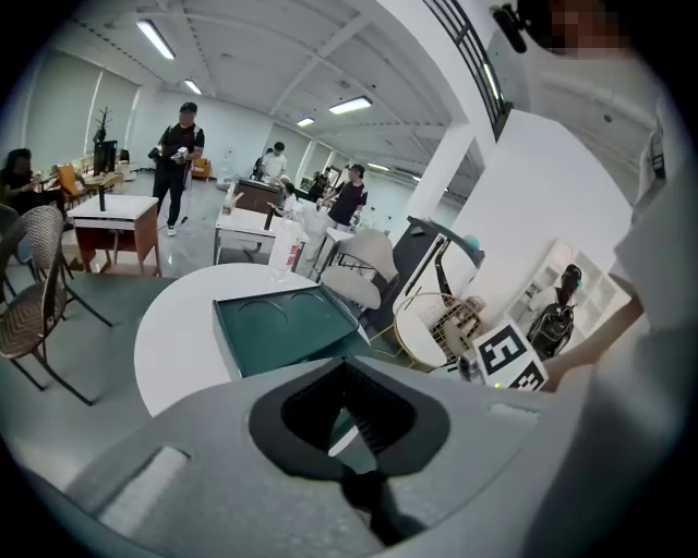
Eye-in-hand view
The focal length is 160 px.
**How far is it from the point at [459, 374] over to the point at [237, 339]? Report lengths in metres.**
0.314

**Need to know the nearer one: the dark green box at [281, 328] or the plastic bottle at [286, 243].**
dark green box

**Which sits closer to the camera, the point at [459, 374] or the point at [494, 254], in this frame?**
point at [459, 374]

**Figure out whether the point at [251, 191] or the point at [486, 318] is nearer the camera.**
point at [486, 318]

**Straight-line distance, the point at [232, 314] to the plastic bottle at [286, 243]? Report lengths in metres.**
0.218

**What is the direct line distance between the dark green box at [281, 328] and the point at [474, 166]? Report lengths in metres.**
3.551

